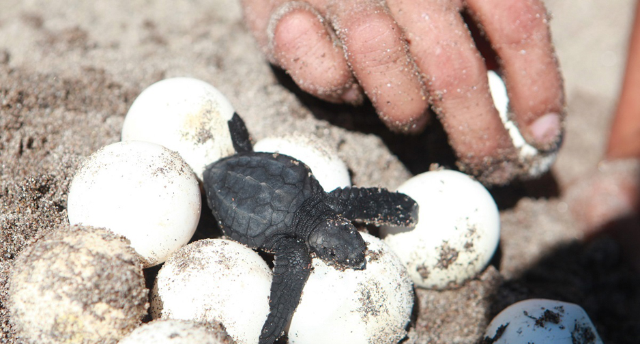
How far is the white turtle egg @ 138,197 from me, looking through this camera?
Answer: 5.9 in
Grasp planning: width of the white turtle egg @ 138,197?
Answer: 1.6 in
